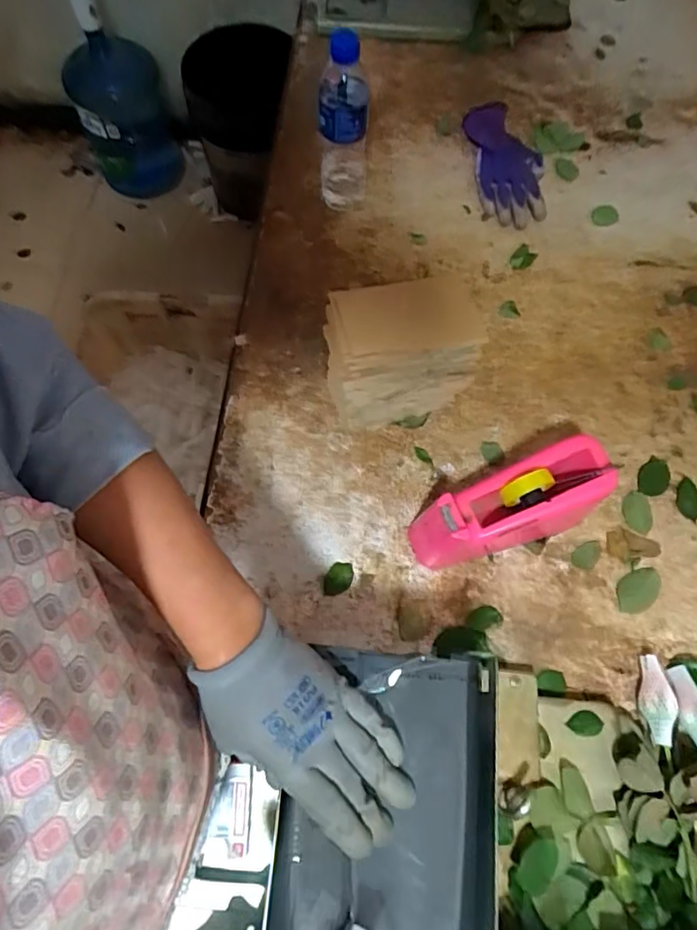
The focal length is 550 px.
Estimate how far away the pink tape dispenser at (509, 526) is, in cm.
58.7
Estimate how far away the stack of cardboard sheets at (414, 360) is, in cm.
61.4
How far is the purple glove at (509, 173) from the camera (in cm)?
78.7
